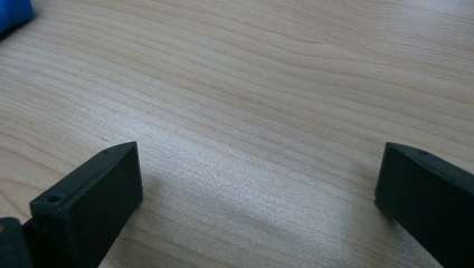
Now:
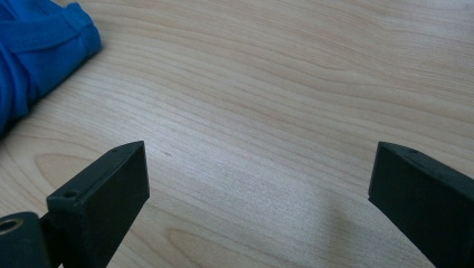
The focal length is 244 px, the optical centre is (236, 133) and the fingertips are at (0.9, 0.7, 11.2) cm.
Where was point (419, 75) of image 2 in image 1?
[404, 49]
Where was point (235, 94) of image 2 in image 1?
[191, 69]
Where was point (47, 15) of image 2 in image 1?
out of view
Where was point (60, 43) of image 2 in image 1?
out of view
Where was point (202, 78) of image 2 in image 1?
[154, 51]
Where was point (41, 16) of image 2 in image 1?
out of view
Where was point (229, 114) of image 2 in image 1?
[183, 92]
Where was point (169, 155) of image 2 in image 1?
[105, 141]
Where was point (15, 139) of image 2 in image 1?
out of view
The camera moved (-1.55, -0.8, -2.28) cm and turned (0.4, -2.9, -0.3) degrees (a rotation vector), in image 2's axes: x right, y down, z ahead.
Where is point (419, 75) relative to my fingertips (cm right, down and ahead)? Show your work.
Same point in image 1: (404, 49)
Lens distortion: small
Corrected for the turn = (404, 49) rotated by (-0.4, 2.9, 0.3) degrees = (423, 49)
Shift in y = 49 - 75 = -26 px
Pixels from centre = 49 - 133 = -84 px
Depth = (focal length × move down - pixels from centre × move ahead) / shift = (244 × (-0.8) - (-84) × (-2.28)) / (-26) = (-195.2 - 191.52) / (-26) = -386.72 / (-26) = 14.9 cm
Right of the camera = (x - centre x) × depth / focal length = (419 - 236) × 14.9 / 244 = 11.2 cm
Down from the camera = (y - centre y) × depth / focal length = (75 - 133) × 14.9 / 244 = -3.5 cm
Offset = (right, down, depth) - fingertips = (11.2, -3.5, 14.9) - (0.9, 0.7, 11.2) = (10.3, -4.2, 3.7) cm
Between the fingers? no
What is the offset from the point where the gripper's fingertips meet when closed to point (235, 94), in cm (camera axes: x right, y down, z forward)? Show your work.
Same point in image 1: (191, 69)
Lens distortion: small
Corrected for the turn = (191, 69) rotated by (-0.4, 2.9, 0.3) degrees = (204, 71)
Shift in x = 204 - 235 = -31 px
Pixels from centre = 204 - 236 = -32 px
Depth = (focal length × move right - pixels from centre × move ahead) / shift = (244 × (-1.55) - (-32) × (-2.28)) / (-31) = (-378.2 - 72.96) / (-31) = -451.16 / (-31) = 14.6 cm
Right of the camera = (x - centre x) × depth / focal length = (235 - 236) × 14.6 / 244 = -0.1 cm
Down from the camera = (y - centre y) × depth / focal length = (94 - 133) × 14.6 / 244 = -2.3 cm
Offset = (right, down, depth) - fingertips = (-0.1, -2.3, 14.6) - (0.9, 0.7, 11.2) = (-1.0, -3.0, 3.4) cm
Between the fingers? no
